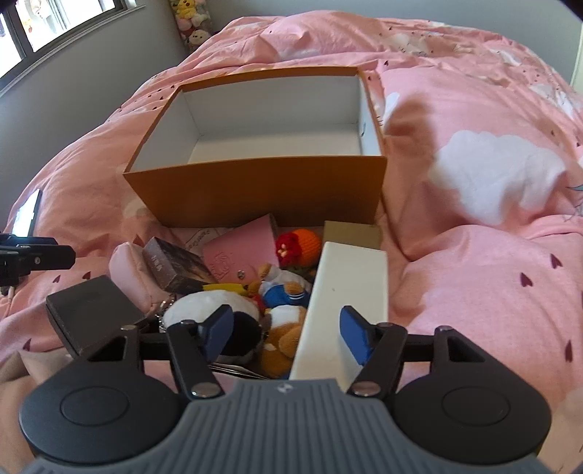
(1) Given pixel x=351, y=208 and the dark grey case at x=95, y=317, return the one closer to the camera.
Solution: the dark grey case at x=95, y=317
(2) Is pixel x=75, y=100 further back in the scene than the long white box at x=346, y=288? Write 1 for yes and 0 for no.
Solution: 1
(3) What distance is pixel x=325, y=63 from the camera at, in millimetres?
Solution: 579 mm
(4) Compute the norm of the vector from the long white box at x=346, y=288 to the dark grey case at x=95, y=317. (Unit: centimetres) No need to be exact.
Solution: 21 cm
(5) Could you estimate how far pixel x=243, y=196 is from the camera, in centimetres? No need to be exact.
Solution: 31 cm
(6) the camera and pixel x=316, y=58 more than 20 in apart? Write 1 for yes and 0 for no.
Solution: 1
